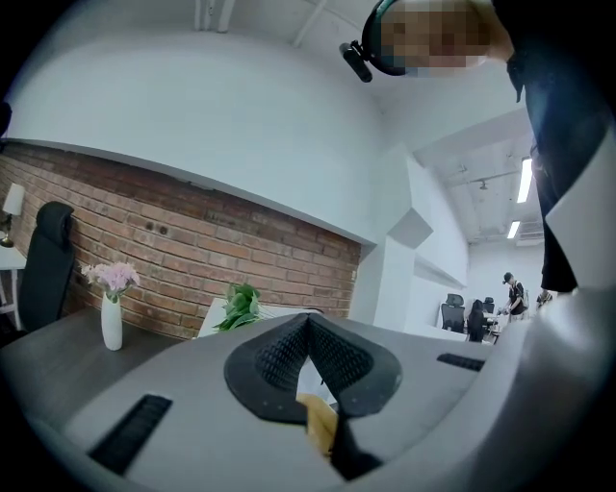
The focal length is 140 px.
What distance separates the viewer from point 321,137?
27.36 inches

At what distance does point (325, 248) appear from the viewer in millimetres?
804

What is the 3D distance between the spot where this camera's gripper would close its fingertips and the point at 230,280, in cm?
58.0

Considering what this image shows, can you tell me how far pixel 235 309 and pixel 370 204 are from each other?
0.86m

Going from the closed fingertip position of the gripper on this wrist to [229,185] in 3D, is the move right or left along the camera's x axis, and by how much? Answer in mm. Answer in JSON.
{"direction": "left", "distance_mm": 296}

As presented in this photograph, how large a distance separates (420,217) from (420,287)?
3.911 feet

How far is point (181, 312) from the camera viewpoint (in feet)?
1.50

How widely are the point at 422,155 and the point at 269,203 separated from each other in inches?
44.64

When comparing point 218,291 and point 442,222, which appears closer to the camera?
point 218,291

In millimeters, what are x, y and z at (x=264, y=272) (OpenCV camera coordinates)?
(-198, 129, 641)

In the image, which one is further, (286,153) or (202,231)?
(286,153)

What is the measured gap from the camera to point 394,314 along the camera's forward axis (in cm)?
77.9

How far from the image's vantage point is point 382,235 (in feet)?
2.64

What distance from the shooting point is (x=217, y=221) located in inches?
21.98

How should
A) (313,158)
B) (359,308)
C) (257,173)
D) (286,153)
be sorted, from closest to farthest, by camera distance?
(257,173), (286,153), (313,158), (359,308)

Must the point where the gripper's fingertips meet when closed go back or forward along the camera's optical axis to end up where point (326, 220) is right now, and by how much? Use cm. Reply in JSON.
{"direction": "forward", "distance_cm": 55.0}

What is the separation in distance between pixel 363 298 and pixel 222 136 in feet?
3.53

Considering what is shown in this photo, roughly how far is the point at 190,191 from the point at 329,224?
2.126 ft

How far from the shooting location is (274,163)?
56.0 centimetres

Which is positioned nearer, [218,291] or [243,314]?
[243,314]

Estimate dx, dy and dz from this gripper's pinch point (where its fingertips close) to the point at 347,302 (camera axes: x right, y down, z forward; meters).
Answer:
(0.246, 0.313, 0.750)

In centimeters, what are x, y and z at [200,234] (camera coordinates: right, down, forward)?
(-44.4, -3.9, 52.4)

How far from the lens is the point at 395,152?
0.83 m

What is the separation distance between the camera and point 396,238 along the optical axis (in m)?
0.83

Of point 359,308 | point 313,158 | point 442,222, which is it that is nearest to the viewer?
point 313,158

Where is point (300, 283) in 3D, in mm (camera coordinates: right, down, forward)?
(-34, 202, 720)

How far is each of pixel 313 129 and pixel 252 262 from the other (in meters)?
0.77
